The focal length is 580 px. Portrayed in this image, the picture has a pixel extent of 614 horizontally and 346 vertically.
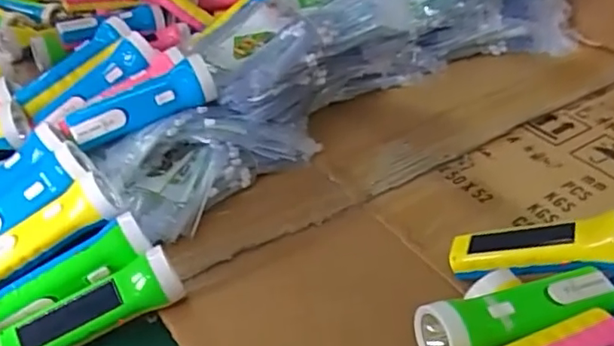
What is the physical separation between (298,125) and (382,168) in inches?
4.69

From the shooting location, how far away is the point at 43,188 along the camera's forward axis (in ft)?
1.925

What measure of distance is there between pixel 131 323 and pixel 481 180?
1.359 feet

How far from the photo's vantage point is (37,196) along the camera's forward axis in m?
0.585

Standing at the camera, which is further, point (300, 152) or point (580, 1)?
point (580, 1)

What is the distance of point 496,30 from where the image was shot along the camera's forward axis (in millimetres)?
830

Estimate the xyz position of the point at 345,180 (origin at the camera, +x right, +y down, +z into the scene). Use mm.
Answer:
(44, 9, 677)

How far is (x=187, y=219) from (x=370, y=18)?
322 mm

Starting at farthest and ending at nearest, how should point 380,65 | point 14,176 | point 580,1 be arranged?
point 580,1 → point 380,65 → point 14,176

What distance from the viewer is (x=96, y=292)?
512mm

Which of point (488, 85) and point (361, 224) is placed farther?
point (488, 85)

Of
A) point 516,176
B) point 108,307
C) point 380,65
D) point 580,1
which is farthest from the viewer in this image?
point 580,1

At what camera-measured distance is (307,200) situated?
0.645 metres

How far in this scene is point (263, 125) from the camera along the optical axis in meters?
0.678

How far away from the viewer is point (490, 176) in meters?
0.676

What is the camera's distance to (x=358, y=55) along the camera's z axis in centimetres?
71.9

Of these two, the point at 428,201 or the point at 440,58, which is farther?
the point at 440,58

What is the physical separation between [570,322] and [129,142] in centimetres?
46.4

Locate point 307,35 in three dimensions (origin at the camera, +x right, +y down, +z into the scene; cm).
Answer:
(-0.1, -16.1, 69.0)

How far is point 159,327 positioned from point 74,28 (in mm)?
542

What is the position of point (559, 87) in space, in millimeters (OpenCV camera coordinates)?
(335, -112, 795)

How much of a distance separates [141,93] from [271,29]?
0.611 feet

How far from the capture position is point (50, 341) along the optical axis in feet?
1.605
